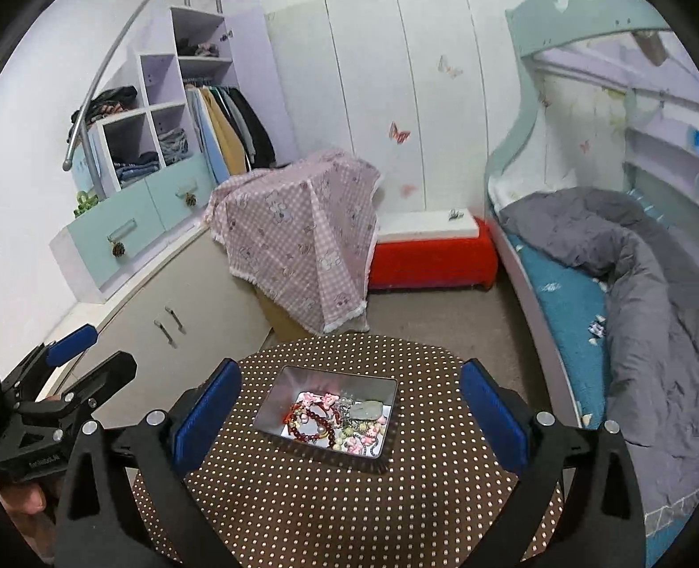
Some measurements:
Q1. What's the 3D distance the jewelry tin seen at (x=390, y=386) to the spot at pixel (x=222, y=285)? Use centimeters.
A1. 99.2 cm

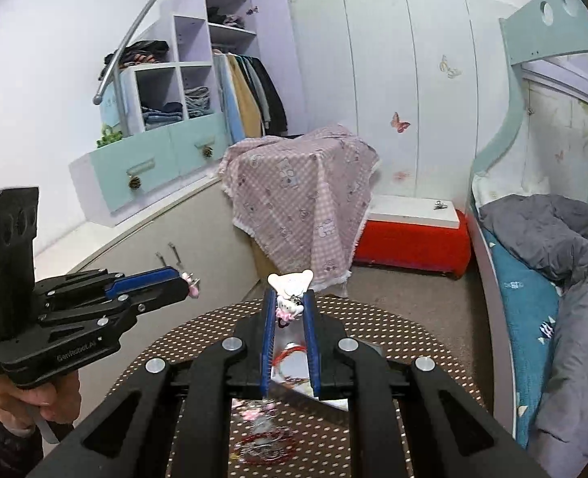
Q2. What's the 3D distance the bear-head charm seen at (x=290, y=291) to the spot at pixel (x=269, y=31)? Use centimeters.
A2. 174.6 cm

